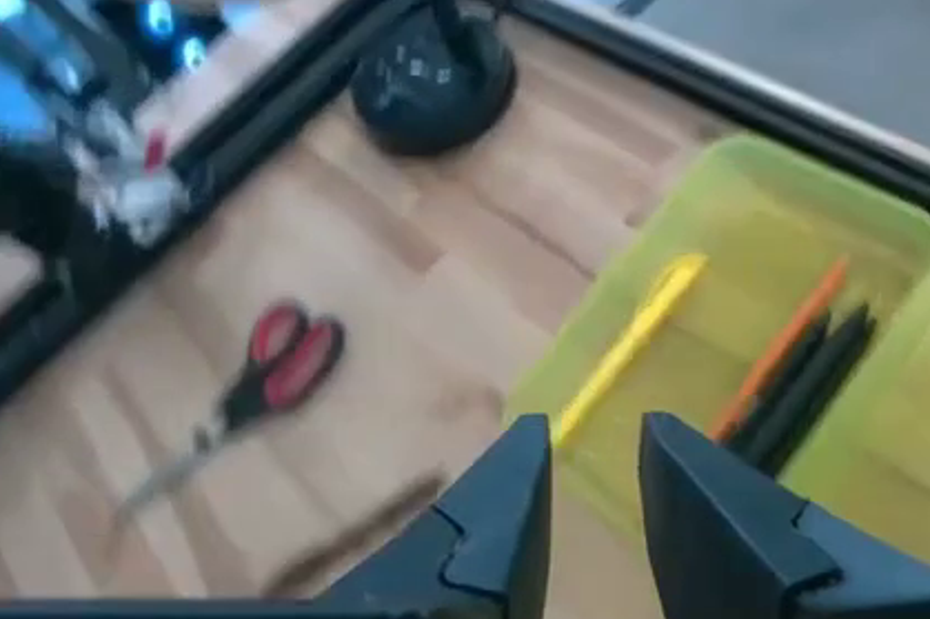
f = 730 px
If a detector's box for the orange pencil at pixel [833, 280] landed squarely on the yellow pen at pixel [680, 276], is the box displaced to the left or right of where it belongs?
(A) left (B) right

(A) left

Which side of the frame, left or right, would you cut away to lose the yellow pen at pixel [680, 276] while keeping the orange pencil at pixel [833, 280]?
(A) right (B) left

(B) left

